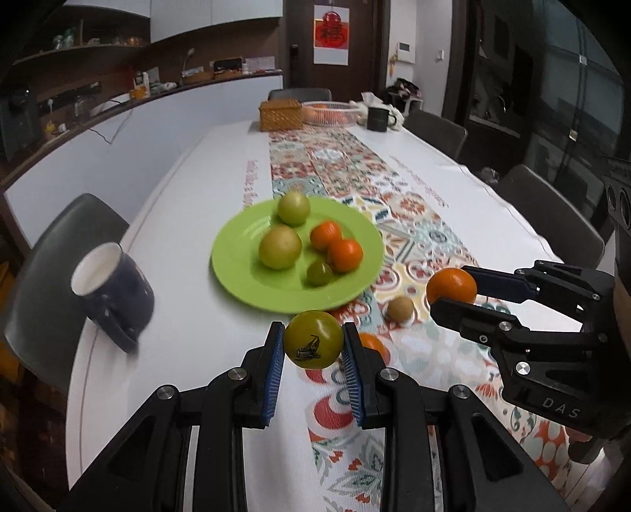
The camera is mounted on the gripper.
<question>Guess how far the point at (337, 254) is from the lens. Measure in centimeters. No need to be exact. Answer in a sentence.</question>
<answer>I'd estimate 27 cm.</answer>
<question>I need to know: is the point at (476, 354) over 50 cm from the camera?</question>
<answer>no</answer>
<question>I need to know: is the point at (432, 223) over 80 cm from the camera?</question>
<answer>no</answer>
<question>Estimate the distance from the camera to the point at (157, 120). Measure in centimeters. No need to be exact. Answer in a sentence.</question>
<answer>That's 116 cm.</answer>
<question>Of the point at (297, 243) and the point at (342, 198), which lies nearer to the camera? Answer in a sentence.</question>
<answer>That's the point at (297, 243).</answer>
<question>Please tell me the depth of the point at (319, 151) as seen from the camera. Measure in centimeters. No need to be exact. Answer in a sentence.</question>
<answer>The depth is 61 cm.</answer>
<question>Find the distance between the point at (342, 198) and the point at (432, 223). Measure in centimeters. No need to be exact. Tell me briefly.</question>
<answer>Just about 17 cm.</answer>
